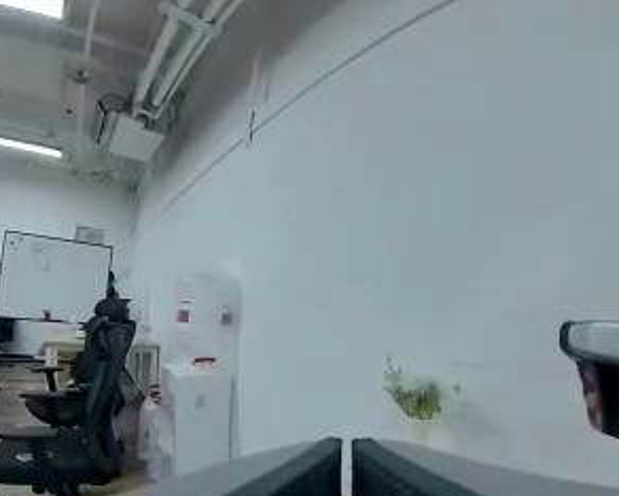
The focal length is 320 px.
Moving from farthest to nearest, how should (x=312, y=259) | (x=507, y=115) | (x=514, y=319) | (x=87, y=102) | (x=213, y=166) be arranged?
(x=87, y=102) > (x=213, y=166) > (x=312, y=259) > (x=507, y=115) > (x=514, y=319)

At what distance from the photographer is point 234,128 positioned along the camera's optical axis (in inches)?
83.16

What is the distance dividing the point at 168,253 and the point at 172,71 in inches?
62.19

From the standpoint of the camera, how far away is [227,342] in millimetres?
1531

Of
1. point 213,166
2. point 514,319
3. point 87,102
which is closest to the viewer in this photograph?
point 514,319

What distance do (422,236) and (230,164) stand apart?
154.1 cm

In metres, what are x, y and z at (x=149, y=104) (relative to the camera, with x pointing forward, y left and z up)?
(2.708, 1.457, 1.322)

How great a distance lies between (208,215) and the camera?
2.158 m

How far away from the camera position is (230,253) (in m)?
1.761

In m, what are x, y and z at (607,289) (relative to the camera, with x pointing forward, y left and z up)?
(0.454, -0.555, -0.063)

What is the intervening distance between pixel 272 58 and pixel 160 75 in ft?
4.184

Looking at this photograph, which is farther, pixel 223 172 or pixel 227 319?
pixel 223 172

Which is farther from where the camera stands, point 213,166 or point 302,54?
point 213,166

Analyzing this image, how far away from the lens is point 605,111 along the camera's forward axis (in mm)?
499

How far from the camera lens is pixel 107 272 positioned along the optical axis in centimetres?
344.1

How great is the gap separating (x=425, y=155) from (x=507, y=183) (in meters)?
0.262

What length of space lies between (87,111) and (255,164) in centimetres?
324.5

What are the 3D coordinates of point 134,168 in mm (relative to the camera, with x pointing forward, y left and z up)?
(4863, 2810, 1319)

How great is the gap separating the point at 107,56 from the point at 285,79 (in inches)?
92.98

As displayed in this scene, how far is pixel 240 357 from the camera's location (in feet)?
4.827

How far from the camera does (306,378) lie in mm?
1068

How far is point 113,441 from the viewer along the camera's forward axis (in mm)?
1205

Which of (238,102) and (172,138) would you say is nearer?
(238,102)
